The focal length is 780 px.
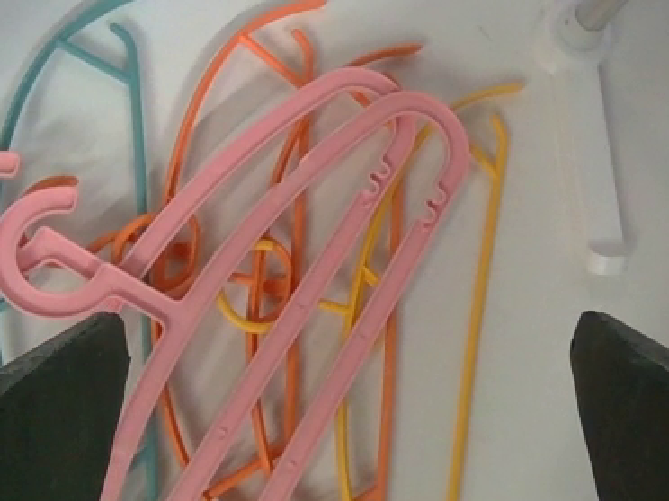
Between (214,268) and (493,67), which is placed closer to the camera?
(214,268)

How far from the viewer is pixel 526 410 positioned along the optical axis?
525 millimetres

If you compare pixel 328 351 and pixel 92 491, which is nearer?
pixel 92 491

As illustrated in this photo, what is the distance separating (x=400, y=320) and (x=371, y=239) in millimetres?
59

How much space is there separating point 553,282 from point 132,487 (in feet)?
1.03

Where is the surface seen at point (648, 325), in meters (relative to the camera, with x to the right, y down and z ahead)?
(0.228, 0.055, 0.555)

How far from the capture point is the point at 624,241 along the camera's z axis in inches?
22.39

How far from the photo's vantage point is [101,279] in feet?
1.53

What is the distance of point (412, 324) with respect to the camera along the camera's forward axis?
1.731ft

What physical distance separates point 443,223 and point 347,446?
0.551 feet

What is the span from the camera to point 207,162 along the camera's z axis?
535mm

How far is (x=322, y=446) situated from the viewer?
1.636 feet

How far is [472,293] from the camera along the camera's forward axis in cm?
54.0

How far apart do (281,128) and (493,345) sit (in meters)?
0.21

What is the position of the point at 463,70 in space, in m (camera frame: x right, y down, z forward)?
(0.098, -0.136, 0.584)

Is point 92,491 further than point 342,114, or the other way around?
point 342,114

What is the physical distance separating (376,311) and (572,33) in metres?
0.26

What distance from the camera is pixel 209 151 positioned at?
0.54 m

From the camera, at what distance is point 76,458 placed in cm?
12.2

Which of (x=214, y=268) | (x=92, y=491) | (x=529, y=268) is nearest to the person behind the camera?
(x=92, y=491)

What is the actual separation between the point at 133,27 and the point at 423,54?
0.21 m

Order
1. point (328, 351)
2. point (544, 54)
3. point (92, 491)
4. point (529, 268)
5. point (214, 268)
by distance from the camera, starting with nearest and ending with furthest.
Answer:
point (92, 491), point (214, 268), point (328, 351), point (529, 268), point (544, 54)

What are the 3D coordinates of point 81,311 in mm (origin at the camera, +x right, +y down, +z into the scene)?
(-148, 36, 462)
